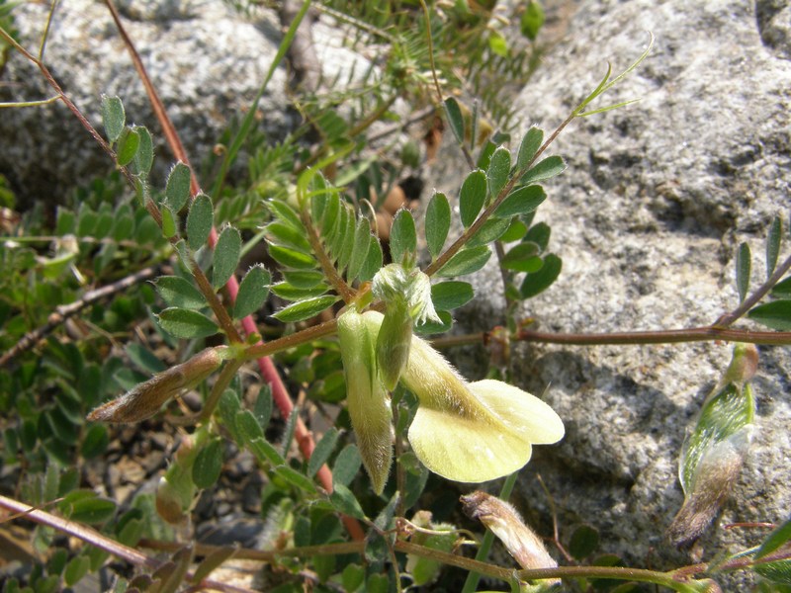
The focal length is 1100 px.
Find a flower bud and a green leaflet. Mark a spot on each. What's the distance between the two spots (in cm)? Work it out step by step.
Flower bud: pixel (715, 449), depth ≈ 14.5 cm
Green leaflet: pixel (437, 223), depth ≈ 13.6 cm
Offset in the image plane ≈ 4.7 cm
Depth offset = 14.5 - 13.6 = 0.9 cm
Straight-line distance = √(offset in the image plane² + depth offset²) = √(4.7² + 0.9²) = 4.8 cm
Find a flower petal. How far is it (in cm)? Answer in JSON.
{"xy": [470, 418], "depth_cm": 12.5}
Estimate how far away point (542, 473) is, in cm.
16.6
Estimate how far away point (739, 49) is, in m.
0.18
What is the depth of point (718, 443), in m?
0.14
